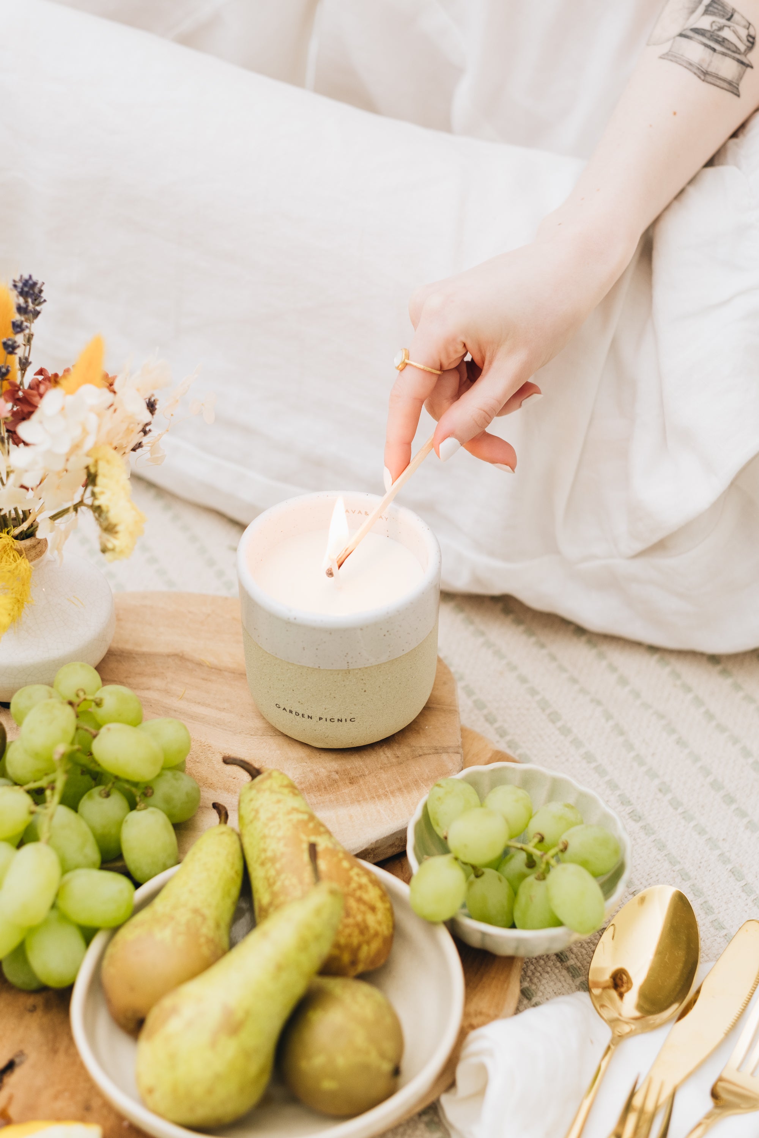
Can you estimate how wide the lit candle @ 338,618 actually is? 93 mm
How wide should I open the fingers to get around the green grape @ 55,950? 24 mm
The bowl of grapes @ 515,858 — how wide is it in reality? 95 mm
